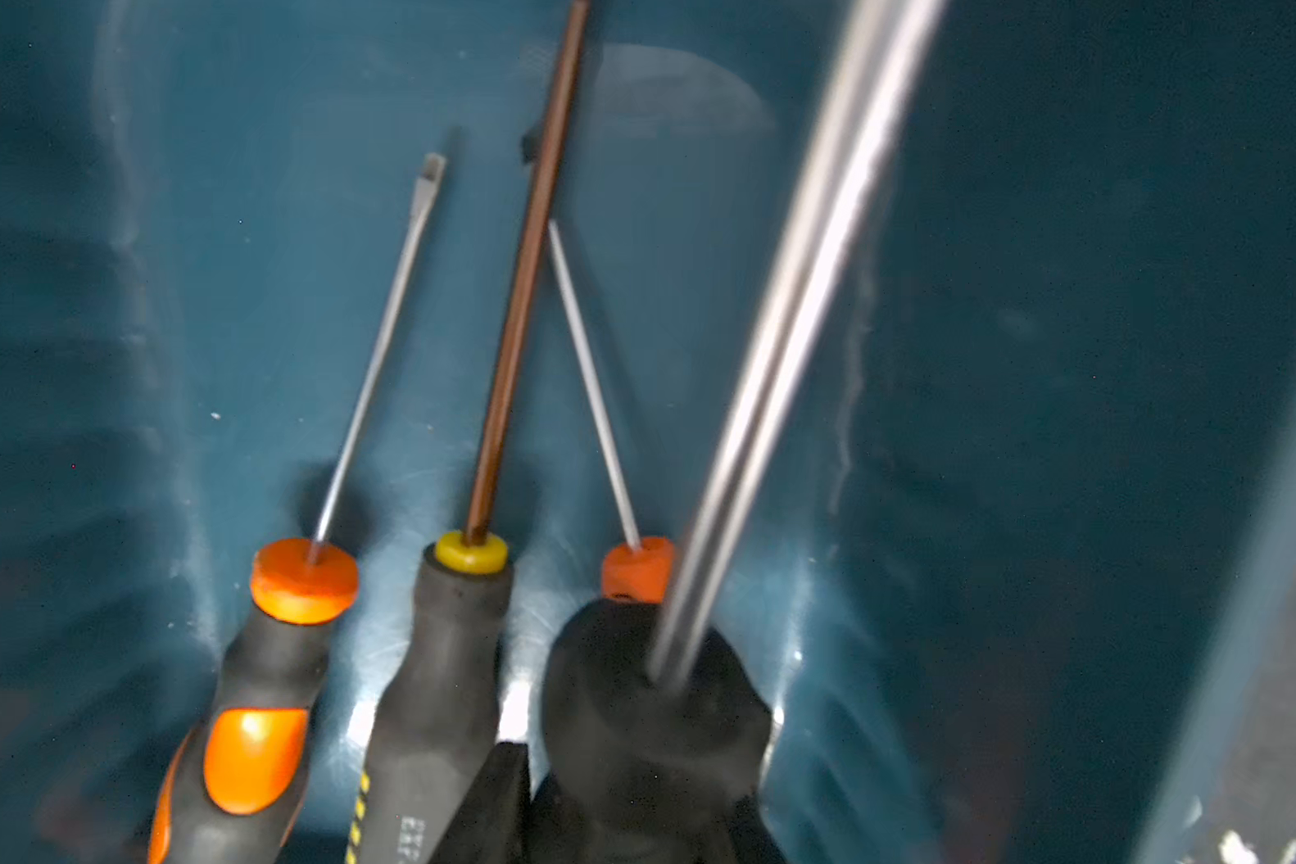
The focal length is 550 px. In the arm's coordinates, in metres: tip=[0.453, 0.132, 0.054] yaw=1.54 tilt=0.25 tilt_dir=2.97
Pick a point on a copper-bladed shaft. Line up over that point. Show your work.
Copper-bladed shaft: pixel (568, 66)
Going straight down, the gripper lands at: (610, 767)
Offset right in the image ≈ -0.007 m
Offset up in the image ≈ 0.109 m
Image right, in the arm's axes = (cos(yaw), sin(yaw)) = (cos(1.54), sin(1.54)) = (0.031, 1.000)
Image up, in the arm's axes = (-sin(yaw), cos(yaw)) = (-1.000, 0.031)
Move = offset right · image right + offset up · image up = -0.007 · (0.031, 1.000) + 0.109 · (-1.000, 0.031) = (-0.109, -0.004) m
Target = tip + move = (0.453, 0.132) + (-0.109, -0.004) = (0.344, 0.128) m
Length of the move = √((-0.109)² + (-0.004)²) = 0.109 m
Already lined up (within 0.02 m)? 0.109 ≥ 0.02, so no
